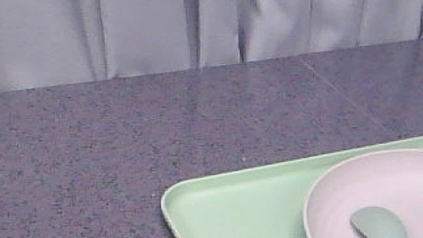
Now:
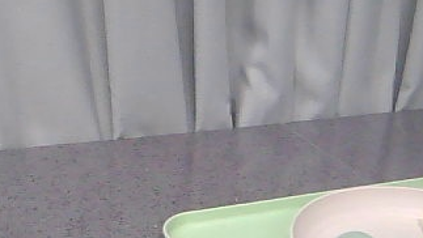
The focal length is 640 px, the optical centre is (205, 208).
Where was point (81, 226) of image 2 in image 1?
[71, 195]
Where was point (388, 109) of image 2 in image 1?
[414, 36]
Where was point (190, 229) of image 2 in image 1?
[191, 200]
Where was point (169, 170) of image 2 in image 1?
[169, 120]
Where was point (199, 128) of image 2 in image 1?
[203, 64]
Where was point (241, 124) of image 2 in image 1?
[250, 58]
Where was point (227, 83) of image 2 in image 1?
[234, 12]
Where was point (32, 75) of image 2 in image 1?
[13, 10]
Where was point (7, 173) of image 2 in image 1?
out of view
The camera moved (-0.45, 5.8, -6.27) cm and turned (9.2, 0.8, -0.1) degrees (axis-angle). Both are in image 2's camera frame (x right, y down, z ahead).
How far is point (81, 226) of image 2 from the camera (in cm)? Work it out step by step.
Match in image 1: (71, 195)
Lens distortion: small
Corrected for the turn = (71, 195) rotated by (-9.2, -0.8, 0.1) degrees = (60, 298)
Disparity in y = 298 - 226 = 72 px
Pixels from centre = 298 - 208 = 90 px
Depth = (focal length × move down - pixels from centre × move ahead) / disparity = (640 × 5.8 - 90 × (-6.27)) / 72 = (3712 - (-564.3)) / 72 = 4276.3 / 72 = 59.4 cm
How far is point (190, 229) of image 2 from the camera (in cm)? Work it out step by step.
Match in image 1: (191, 200)
Lens distortion: small
Corrected for the turn = (191, 200) rotated by (-9.2, -0.8, 0.1) degrees = (182, 303)
Disparity in y = 303 - 229 = 74 px
Pixels from centre = 303 - 208 = 95 px
Depth = (focal length × move down - pixels from centre × move ahead) / disparity = (640 × 5.8 - 95 × (-6.27)) / 74 = (3712 - (-595.65)) / 74 = 4307.65 / 74 = 58.2 cm
